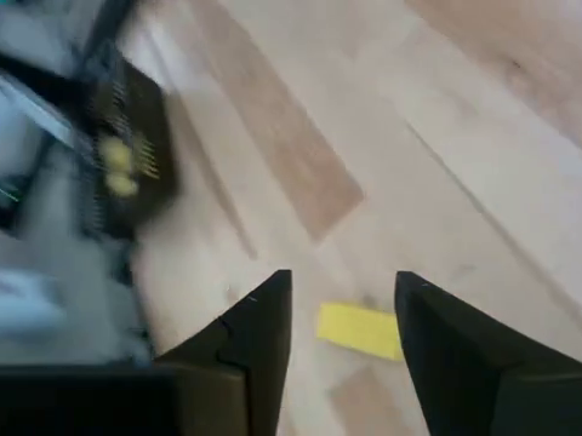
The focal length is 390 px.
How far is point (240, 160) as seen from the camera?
305 millimetres

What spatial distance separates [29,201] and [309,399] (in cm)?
58.7

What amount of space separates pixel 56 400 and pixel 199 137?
0.330 meters

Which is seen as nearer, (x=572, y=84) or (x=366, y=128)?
(x=572, y=84)

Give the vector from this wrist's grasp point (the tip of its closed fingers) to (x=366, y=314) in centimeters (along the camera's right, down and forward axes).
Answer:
(2.6, 3.3, 9.9)

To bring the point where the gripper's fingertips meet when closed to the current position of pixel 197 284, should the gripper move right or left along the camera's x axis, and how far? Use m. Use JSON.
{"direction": "left", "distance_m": 0.091}

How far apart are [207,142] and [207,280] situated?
11.7cm

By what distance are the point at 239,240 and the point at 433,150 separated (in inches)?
6.07

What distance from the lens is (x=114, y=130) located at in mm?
424

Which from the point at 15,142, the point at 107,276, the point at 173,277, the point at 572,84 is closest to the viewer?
the point at 572,84

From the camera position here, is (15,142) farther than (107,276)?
Yes

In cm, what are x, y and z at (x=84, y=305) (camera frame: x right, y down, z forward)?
(-23.6, 10.1, 45.5)

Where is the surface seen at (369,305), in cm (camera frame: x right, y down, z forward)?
(4.3, 4.8, 21.4)

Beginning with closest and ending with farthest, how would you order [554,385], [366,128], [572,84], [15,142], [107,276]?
[554,385], [572,84], [366,128], [107,276], [15,142]

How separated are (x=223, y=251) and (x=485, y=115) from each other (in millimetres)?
202

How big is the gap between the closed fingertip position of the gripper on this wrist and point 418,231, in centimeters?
10.6

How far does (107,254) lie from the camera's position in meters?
0.398

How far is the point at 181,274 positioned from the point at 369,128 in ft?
0.665

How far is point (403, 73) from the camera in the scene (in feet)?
0.720

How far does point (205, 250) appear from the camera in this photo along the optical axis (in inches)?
12.56

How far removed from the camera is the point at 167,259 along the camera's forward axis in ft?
1.159

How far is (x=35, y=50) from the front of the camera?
0.513 meters

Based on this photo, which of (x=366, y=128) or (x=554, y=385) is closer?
(x=554, y=385)

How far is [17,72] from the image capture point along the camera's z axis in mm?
471

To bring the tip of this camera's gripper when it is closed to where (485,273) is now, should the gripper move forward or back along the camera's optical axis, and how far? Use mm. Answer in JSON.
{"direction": "forward", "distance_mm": 68}

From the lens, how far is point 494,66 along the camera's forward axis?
0.186 m

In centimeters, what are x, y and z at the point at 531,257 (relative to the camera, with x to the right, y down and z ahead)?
(10.4, 1.7, 16.4)
